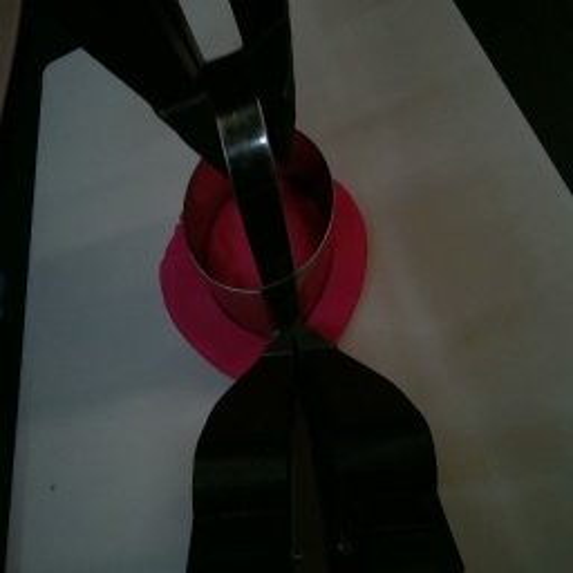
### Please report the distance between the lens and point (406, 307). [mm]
159

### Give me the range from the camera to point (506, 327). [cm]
14.7

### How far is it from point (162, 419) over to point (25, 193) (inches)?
6.5

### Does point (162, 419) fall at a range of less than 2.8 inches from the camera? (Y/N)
N

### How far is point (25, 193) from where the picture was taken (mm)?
232

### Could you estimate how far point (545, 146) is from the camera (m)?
0.170

